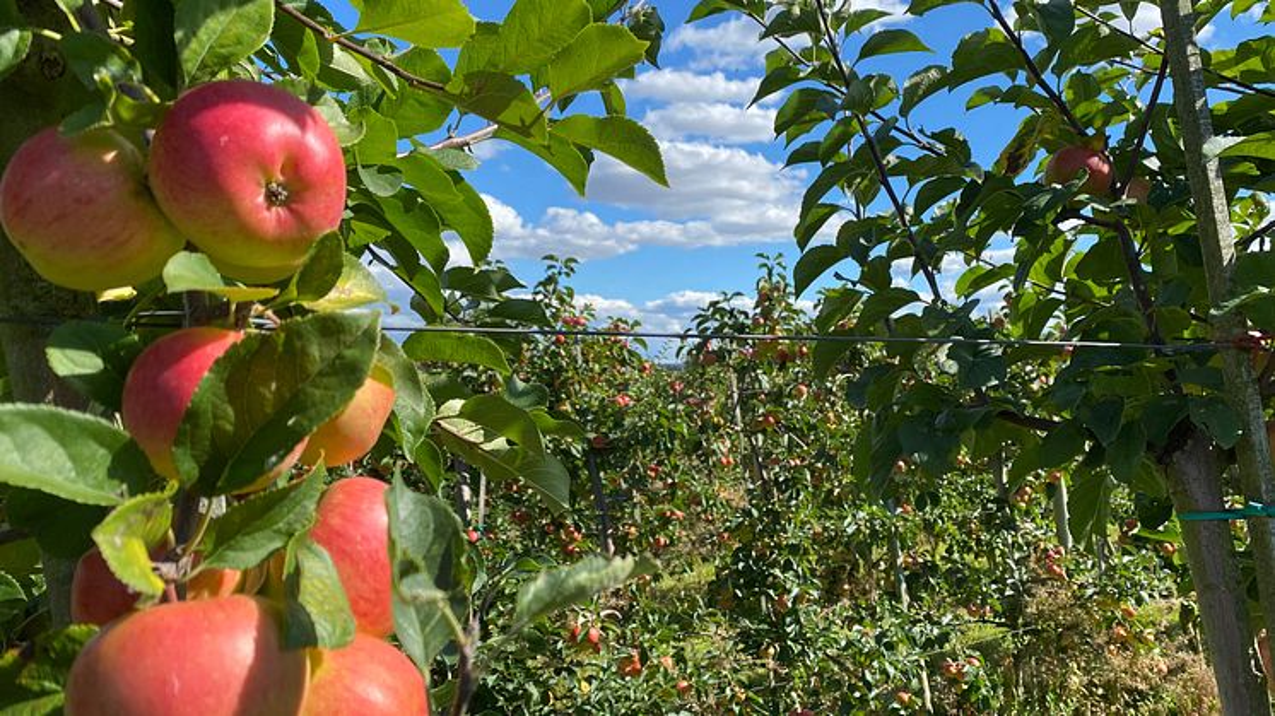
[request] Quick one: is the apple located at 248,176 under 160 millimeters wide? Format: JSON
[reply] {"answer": true}
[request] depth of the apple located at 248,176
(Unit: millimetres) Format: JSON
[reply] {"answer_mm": 516}
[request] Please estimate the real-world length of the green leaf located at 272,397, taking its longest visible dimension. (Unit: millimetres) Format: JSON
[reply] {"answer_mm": 91}
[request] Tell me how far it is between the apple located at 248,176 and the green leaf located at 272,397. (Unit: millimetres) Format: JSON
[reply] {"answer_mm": 84}
